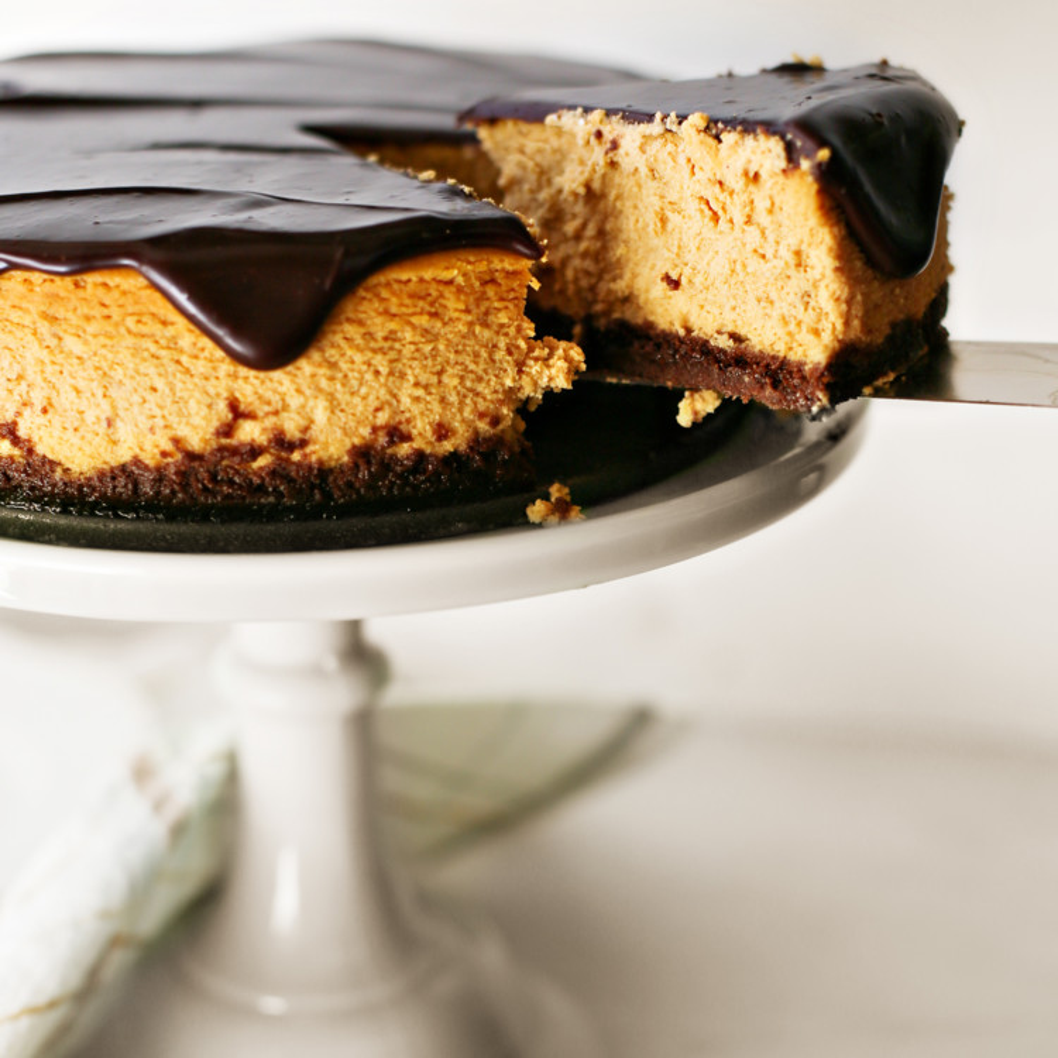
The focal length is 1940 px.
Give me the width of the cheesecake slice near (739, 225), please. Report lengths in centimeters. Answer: 6.9 centimeters
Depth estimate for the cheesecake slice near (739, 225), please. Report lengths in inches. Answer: 16.5 inches
